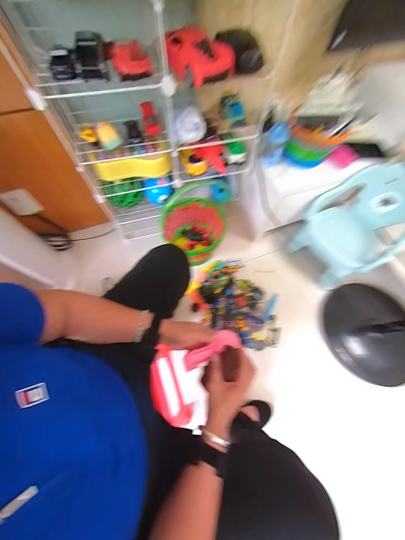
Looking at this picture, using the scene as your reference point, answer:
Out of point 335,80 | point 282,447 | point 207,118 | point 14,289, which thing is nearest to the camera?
point 14,289

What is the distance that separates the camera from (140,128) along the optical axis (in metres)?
0.65

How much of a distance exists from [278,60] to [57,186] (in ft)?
3.33

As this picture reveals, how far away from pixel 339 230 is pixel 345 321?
41.9 centimetres

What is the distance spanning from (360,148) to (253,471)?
118.9 centimetres

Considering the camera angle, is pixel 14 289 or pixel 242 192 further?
pixel 242 192

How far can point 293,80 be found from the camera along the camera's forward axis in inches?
29.71

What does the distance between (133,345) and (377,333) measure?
1.04 metres

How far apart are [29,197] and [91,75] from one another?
23.39 inches

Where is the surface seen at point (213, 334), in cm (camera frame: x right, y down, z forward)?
(2.3, 13.2, 39.6)

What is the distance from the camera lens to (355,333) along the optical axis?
882mm

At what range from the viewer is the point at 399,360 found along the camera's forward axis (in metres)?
0.81

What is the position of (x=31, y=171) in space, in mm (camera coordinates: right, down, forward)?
(-689, -398, 772)

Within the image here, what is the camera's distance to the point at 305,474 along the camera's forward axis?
34.5cm

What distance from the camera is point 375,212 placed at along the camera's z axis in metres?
0.84

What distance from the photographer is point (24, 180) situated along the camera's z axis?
80.1 cm

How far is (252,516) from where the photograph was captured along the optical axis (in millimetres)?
322

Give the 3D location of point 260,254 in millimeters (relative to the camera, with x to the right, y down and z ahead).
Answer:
(313, -81, 1031)

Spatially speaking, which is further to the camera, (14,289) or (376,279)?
(376,279)

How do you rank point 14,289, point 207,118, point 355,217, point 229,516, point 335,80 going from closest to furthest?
point 14,289 < point 229,516 < point 335,80 < point 207,118 < point 355,217

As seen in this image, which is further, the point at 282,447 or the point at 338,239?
the point at 338,239

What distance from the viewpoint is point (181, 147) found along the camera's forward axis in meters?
0.67

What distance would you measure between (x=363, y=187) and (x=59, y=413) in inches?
51.24
